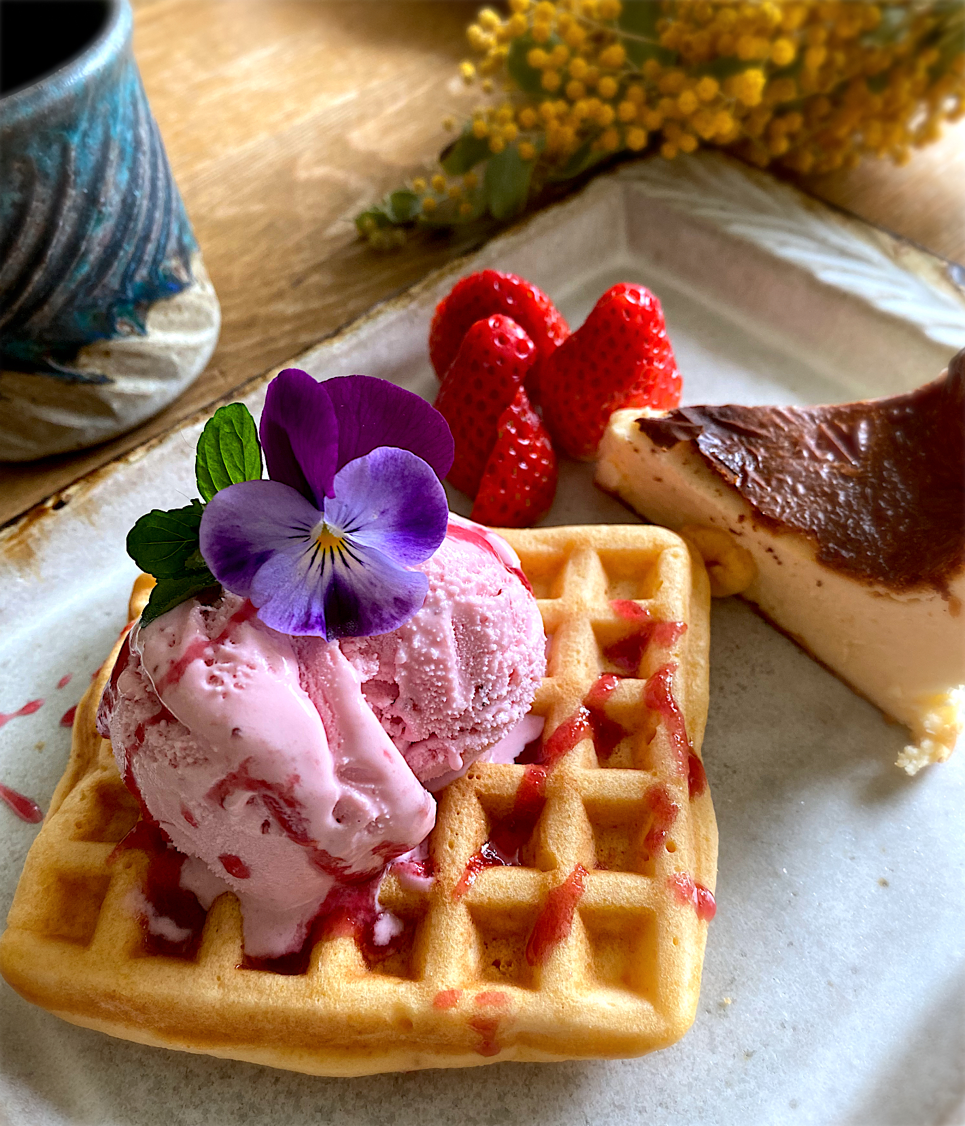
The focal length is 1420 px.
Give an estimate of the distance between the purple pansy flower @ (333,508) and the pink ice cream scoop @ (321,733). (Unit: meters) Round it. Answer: About 0.03 m
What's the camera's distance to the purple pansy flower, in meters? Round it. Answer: About 0.20 m
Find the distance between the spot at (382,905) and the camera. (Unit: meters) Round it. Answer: About 0.23 m
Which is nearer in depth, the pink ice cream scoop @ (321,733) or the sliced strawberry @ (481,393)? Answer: The pink ice cream scoop
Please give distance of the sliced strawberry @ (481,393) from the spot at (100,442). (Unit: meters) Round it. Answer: About 0.08 m
